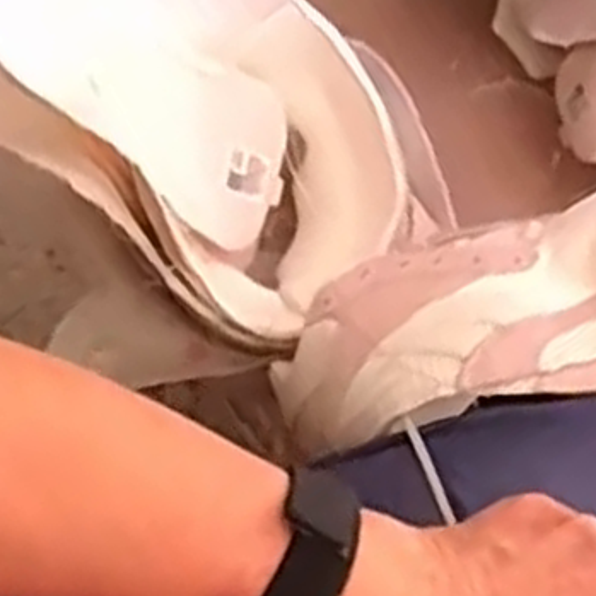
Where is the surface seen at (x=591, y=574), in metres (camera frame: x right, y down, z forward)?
(0.092, 0.086, 0.381)

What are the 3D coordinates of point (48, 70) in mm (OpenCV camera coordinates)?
(-103, -94, 552)

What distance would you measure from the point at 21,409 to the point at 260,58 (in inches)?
13.85

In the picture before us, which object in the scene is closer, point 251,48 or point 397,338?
point 397,338

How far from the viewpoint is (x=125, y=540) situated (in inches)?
13.05

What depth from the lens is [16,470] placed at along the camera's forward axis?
320 millimetres

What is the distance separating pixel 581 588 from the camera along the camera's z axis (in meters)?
0.378

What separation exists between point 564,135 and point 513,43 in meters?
0.092

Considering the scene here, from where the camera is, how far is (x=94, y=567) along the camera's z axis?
13.20 inches

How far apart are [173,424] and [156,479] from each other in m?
0.024

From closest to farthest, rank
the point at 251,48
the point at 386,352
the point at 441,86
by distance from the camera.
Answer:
the point at 386,352 → the point at 251,48 → the point at 441,86

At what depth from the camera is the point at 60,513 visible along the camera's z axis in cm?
32.3

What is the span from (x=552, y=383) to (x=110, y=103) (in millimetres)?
235

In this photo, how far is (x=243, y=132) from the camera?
0.646 meters

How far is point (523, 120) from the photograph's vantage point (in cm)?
96.2

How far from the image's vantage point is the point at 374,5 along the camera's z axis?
1.033m

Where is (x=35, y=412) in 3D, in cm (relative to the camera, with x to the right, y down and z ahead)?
(-6.8, 3.0, 33.4)

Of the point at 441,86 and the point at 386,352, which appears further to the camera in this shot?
the point at 441,86

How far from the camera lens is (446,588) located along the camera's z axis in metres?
0.374

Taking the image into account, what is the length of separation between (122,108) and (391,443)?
20.2 centimetres

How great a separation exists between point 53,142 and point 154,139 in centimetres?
6.1

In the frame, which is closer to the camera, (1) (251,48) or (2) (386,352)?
(2) (386,352)

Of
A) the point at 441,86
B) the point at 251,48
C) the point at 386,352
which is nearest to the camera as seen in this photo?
the point at 386,352
